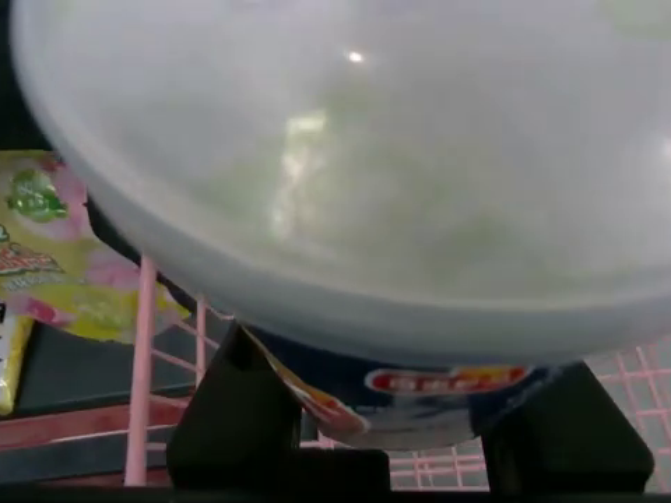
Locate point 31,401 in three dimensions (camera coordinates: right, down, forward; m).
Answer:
(-0.278, 0.138, 0.422)

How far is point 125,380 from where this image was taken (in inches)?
16.50

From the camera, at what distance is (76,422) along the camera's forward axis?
1.398 ft

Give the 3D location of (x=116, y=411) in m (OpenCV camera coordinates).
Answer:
(-0.200, 0.147, 0.420)

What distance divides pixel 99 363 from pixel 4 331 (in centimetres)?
9.4

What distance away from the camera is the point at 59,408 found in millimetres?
420

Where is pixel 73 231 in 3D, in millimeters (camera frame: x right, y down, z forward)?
(-162, -12, 285)

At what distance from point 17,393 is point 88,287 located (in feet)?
0.573

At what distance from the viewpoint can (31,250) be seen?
309 millimetres

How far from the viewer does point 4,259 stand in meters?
0.327

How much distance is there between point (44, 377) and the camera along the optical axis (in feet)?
1.406

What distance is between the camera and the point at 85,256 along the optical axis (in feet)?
1.000

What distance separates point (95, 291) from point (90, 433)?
176 mm

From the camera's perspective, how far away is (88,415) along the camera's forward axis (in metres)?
0.422

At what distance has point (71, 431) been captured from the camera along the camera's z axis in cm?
43.3
